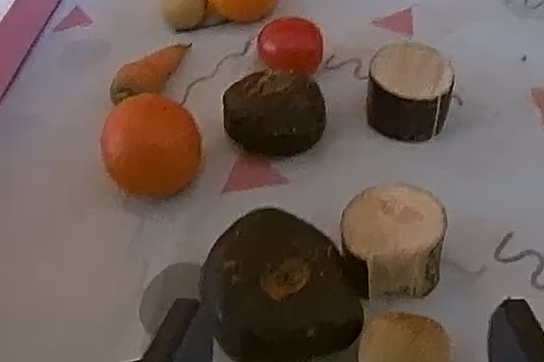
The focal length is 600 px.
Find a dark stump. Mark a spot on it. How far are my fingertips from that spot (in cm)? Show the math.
Where the fingertips would meet: pixel (353, 312), depth ≈ 12.9 cm
Dark stump: pixel (412, 91), depth ≈ 23.0 cm
Forward = object depth − fingertip depth = 23.0 − 12.9 = 10.1 cm
Right of the fingertips ≈ 2.4 cm
Down from the fingertips ≈ -5.8 cm
Straight-line distance = √(forward² + right² + down²) = √(10.1² + 2.4² + (-5.8)²) = 11.9 cm
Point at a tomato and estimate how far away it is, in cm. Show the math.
Location: (292, 44)
Edge pixels: (255, 40), (325, 49)
Size in pixels = √((325 − 255)² + (49 − 40)²) = 71 px
True size ≈ 3.2 cm
Depth = focal length × true size ÷ size in pixels = 600 × 3.2 ÷ 71 = 27.0 cm
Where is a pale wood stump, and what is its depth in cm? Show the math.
Location: (397, 240)
Edge pixels: (343, 249), (445, 236)
Size in pixels = √((445 − 343)² + (249 − 236)²) = 103 px
True size ≈ 3.1 cm
Depth = focal length × true size ÷ size in pixels = 600 × 3.1 ÷ 103 = 18.1 cm
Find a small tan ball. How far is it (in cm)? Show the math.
Location: (404, 352)
Edge pixels: (357, 348), (449, 361)
Size in pixels = √((449 − 357)² + (361 − 348)²) = 93 px
True size ≈ 2.6 cm
Depth = focal length × true size ÷ size in pixels = 600 × 2.6 ÷ 93 = 16.8 cm
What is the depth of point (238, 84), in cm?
23.9
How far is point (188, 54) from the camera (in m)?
0.289
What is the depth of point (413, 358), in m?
0.154
